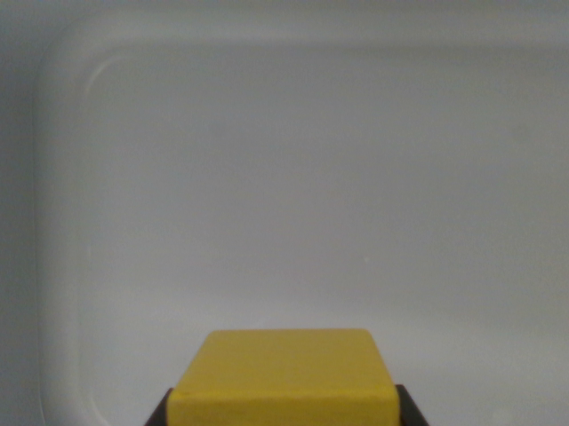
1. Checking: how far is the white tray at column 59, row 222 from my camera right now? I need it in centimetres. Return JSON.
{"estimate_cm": 46.5}
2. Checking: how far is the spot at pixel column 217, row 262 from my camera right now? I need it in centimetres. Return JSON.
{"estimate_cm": 46.1}
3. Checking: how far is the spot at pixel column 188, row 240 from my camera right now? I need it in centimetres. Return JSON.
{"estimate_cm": 46.0}
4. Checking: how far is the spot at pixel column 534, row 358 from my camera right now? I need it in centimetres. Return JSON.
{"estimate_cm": 45.4}
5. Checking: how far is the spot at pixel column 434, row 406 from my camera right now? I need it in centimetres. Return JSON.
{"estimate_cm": 46.3}
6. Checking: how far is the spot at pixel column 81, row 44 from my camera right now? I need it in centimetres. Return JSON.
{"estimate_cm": 44.5}
